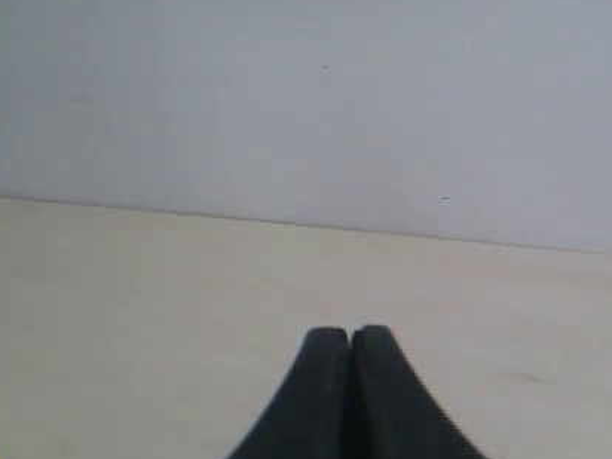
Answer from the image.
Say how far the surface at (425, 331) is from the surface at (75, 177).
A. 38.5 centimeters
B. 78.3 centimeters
A
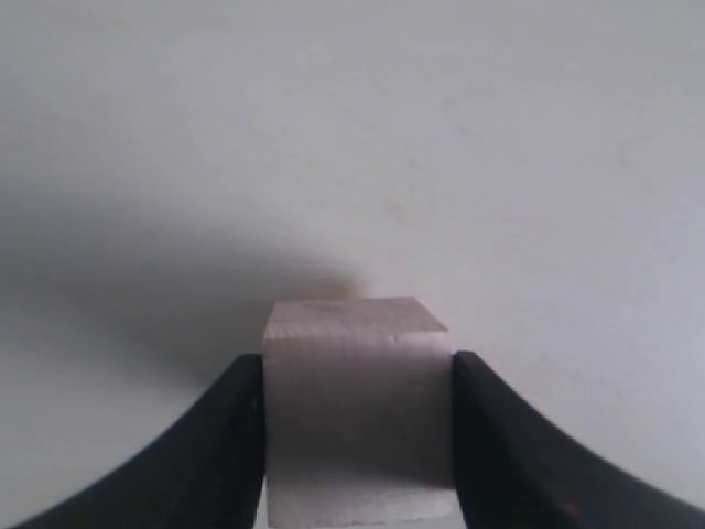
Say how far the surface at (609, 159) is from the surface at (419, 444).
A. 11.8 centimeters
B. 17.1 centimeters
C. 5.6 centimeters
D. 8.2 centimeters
A
